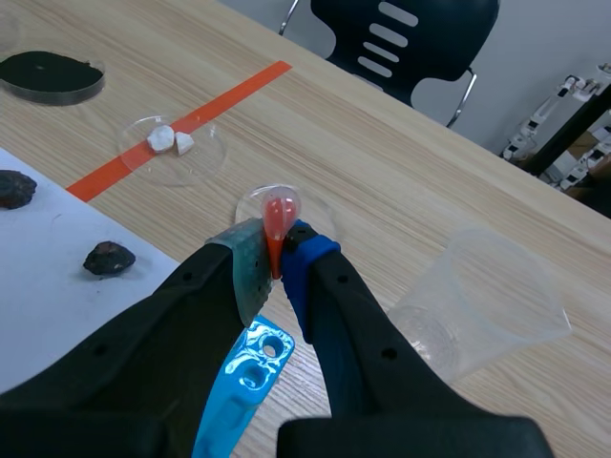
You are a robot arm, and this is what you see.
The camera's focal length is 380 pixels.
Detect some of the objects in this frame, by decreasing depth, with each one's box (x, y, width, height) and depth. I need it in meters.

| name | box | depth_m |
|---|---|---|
| black chair | [311, 0, 188, 128] | 0.975 |
| clear petri dish | [117, 114, 109, 72] | 0.336 |
| clear petri dish | [235, 183, 108, 59] | 0.334 |
| clear petri dish | [0, 38, 106, 68] | 0.332 |
| black powder | [0, 51, 104, 54] | 0.330 |
| white chalk piece | [175, 132, 20, 24] | 0.325 |
| white chalk piece | [147, 125, 28, 29] | 0.315 |
| orange tape strip | [67, 61, 224, 140] | 0.284 |
| dark rock | [0, 170, 37, 39] | 0.246 |
| clear plastic cup | [389, 229, 182, 154] | 0.234 |
| dark rock | [83, 241, 53, 34] | 0.233 |
| clear petri dish | [389, 306, 70, 75] | 0.232 |
| white paper sheet | [0, 148, 178, 244] | 0.221 |

